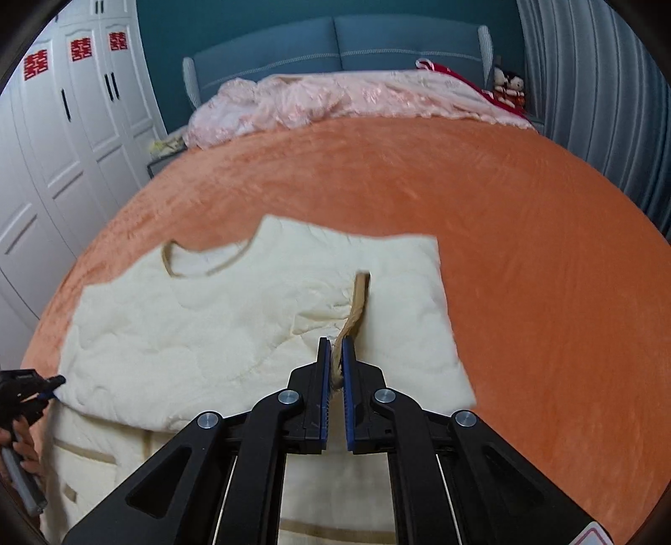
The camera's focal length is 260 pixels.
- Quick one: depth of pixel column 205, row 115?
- 1027 millimeters
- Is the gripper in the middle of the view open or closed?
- Nearly closed, gripping fabric
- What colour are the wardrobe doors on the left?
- White
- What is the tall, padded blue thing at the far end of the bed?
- A headboard
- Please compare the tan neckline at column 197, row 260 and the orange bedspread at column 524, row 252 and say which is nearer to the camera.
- the orange bedspread
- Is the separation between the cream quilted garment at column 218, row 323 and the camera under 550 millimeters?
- yes
